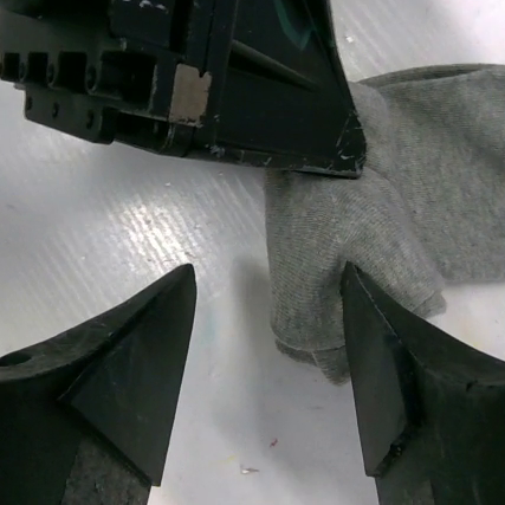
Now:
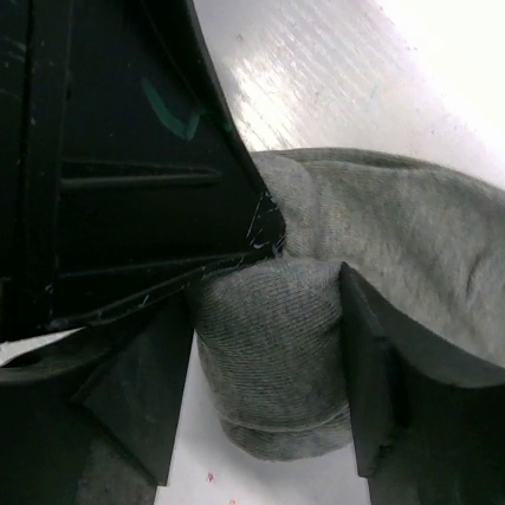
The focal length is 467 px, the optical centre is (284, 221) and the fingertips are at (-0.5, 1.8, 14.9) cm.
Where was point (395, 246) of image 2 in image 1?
[466, 148]
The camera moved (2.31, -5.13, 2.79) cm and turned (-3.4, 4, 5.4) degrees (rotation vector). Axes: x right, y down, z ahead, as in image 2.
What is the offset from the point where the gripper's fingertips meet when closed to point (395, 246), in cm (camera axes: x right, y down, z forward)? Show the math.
Same point in image 1: (466, 148)
Lens distortion: small
Without the rotation = (466, 148) rotated by (3.4, -4, -5.4) degrees = (423, 106)
Parallax in y = 106 - 246 = -140 px
Pixels from centre = 106 - 221 = -115 px
Depth = (focal length × move down - pixels from centre × move ahead) / parallax = (467 × (-5.13) - (-115) × 2.79) / (-140) = (-2395.71 - (-320.85)) / (-140) = -2074.86 / (-140) = 14.8 cm
Right of the camera = (x - centre x) × depth / focal length = (395 - 284) × 14.8 / 467 = 3.5 cm
Down from the camera = (y - centre y) × depth / focal length = (246 - 221) × 14.8 / 467 = 0.8 cm
From the fingertips = (right, down, depth) - fingertips = (3.5, 0.8, 14.8) - (-0.5, 1.8, 14.9) = (4.0, -1.0, -0.1) cm
Would the fingertips close on that exact spot? maybe
